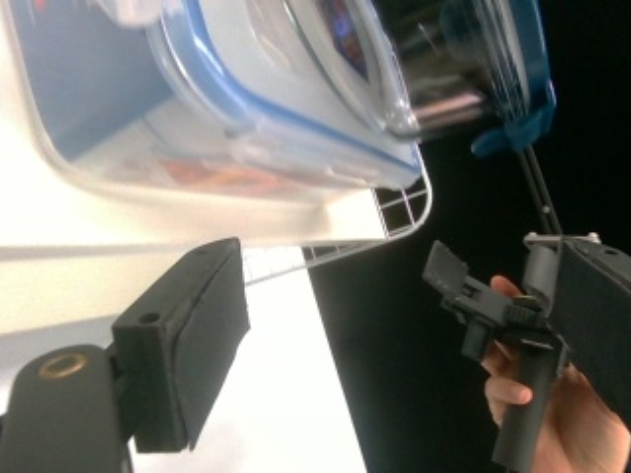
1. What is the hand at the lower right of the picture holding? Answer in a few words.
A dark grey handheld gripper device
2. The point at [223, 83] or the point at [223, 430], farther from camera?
The point at [223, 430]
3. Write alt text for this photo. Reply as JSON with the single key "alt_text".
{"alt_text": "Tilted close-up of clear plastic containers with blue edges in a white tray on a wire rack, with dark gripper jaws in front and a hand holding a gripper device at the right."}
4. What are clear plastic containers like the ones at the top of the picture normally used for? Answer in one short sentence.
They are normally used for storing food or other small items.
